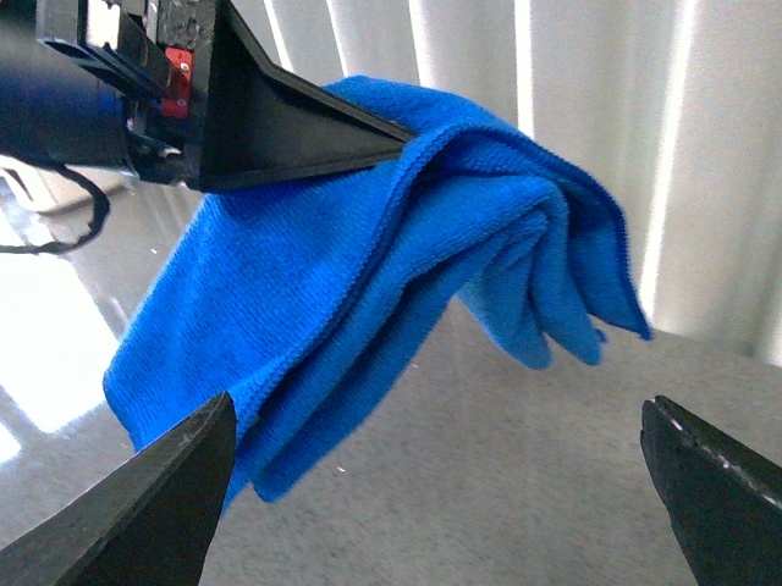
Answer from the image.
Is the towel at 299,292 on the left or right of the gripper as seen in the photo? Easy: left.
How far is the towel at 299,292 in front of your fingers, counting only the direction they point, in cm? Around 7.1 cm to go.
